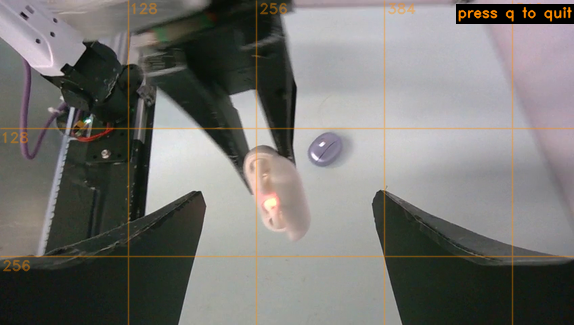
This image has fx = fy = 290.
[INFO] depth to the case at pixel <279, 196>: 18.1 centimetres
